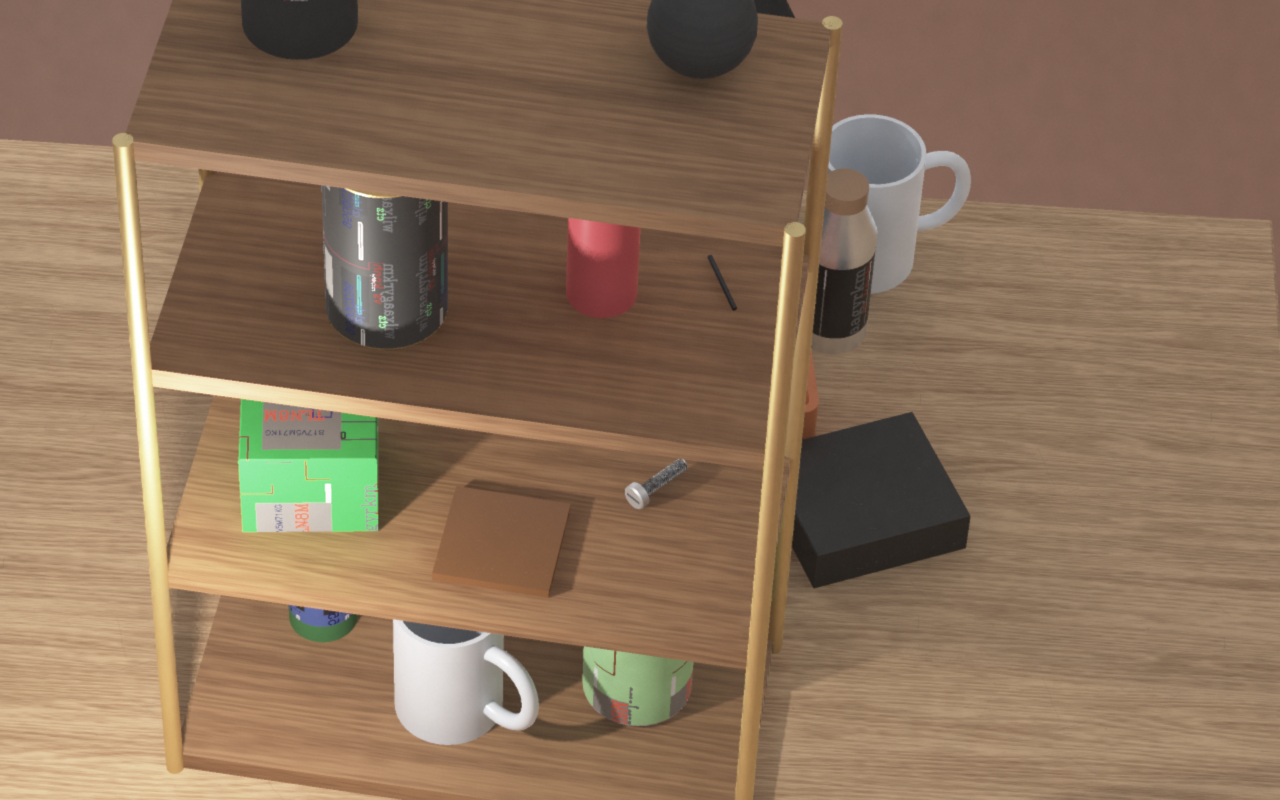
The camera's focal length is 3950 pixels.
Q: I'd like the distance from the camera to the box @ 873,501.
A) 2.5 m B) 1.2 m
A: A
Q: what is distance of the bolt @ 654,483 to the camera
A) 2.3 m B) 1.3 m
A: A
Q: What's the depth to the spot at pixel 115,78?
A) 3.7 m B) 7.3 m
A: A
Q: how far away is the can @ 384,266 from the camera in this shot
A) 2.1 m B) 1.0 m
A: A
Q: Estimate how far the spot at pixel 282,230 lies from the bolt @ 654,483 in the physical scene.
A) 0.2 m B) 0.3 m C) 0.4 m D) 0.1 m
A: B
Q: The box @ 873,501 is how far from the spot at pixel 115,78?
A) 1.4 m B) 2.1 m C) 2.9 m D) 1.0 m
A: A
